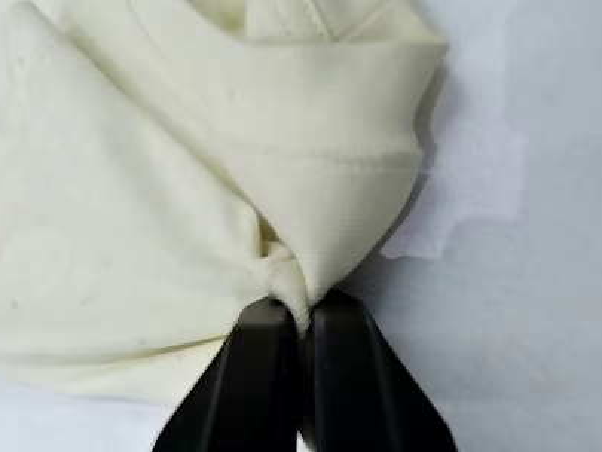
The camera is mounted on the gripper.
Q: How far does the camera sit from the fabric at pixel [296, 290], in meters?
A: The camera is 0.083 m from the fabric at pixel [296, 290].
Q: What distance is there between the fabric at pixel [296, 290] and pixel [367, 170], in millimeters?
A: Around 25 mm, point to point.
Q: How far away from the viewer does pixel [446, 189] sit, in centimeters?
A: Depth: 9.2 cm.
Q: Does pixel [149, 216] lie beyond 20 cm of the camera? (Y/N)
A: N.
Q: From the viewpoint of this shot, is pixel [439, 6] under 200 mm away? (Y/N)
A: Y.
